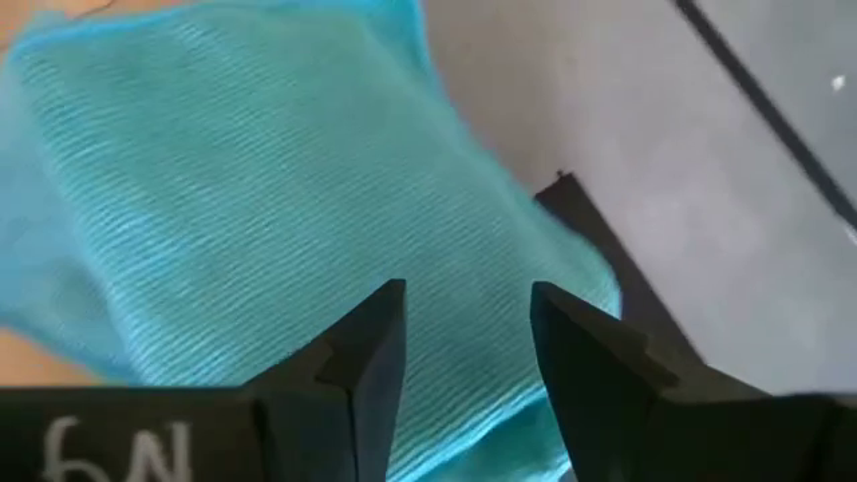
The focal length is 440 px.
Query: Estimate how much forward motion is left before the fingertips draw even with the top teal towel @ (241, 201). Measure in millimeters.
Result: 31 mm
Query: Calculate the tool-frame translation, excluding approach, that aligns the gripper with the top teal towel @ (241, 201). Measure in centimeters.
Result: 6.8 cm to the left, 2.1 cm up
